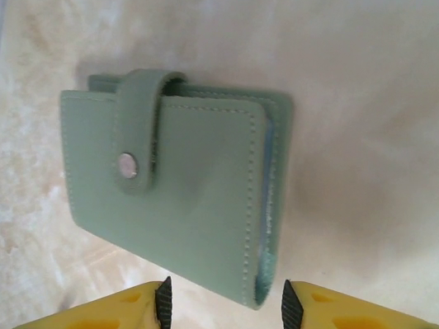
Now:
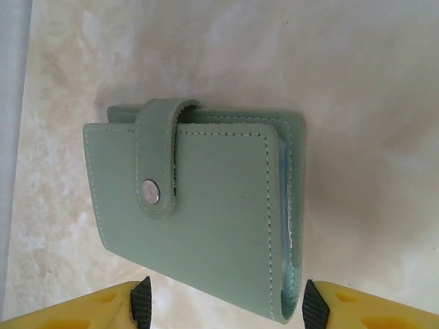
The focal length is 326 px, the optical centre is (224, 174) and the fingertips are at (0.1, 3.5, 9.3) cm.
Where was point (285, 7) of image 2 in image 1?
out of view
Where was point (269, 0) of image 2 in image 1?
out of view
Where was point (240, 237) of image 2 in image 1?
[216, 221]
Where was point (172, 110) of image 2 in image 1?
[157, 81]
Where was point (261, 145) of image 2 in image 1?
[247, 123]
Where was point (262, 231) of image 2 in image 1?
[241, 213]
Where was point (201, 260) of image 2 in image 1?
[174, 242]
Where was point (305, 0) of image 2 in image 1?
out of view
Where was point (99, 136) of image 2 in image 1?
[77, 104]
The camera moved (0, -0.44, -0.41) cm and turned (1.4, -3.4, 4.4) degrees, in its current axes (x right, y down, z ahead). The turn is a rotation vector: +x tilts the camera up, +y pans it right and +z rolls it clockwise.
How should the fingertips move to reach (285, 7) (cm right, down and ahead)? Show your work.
Same point in image 1: out of view, so can't triangulate
Depth ≈ 9.9 cm
Right of the camera = (x - centre x) · depth / focal length = (285 - 224) · 9.9 / 326 = 1.9 cm
Down from the camera = (y - centre y) · depth / focal length = (7 - 174) · 9.9 / 326 = -5.1 cm
Offset = (right, down, depth) - fingertips = (1.9, -5.1, 9.9) - (0.1, 3.5, 9.3) = (1.8, -8.6, 0.6) cm
Would the fingertips close on that exact spot? no
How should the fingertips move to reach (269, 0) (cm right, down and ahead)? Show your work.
Same point in image 1: out of view, so can't triangulate
Depth ≈ 10.2 cm
Right of the camera = (x - centre x) · depth / focal length = (269 - 224) · 10.2 / 326 = 1.4 cm
Down from the camera = (y - centre y) · depth / focal length = (0 - 174) · 10.2 / 326 = -5.4 cm
Offset = (right, down, depth) - fingertips = (1.4, -5.4, 10.2) - (0.1, 3.5, 9.3) = (1.3, -8.9, 0.9) cm
Would the fingertips close on that exact spot? no
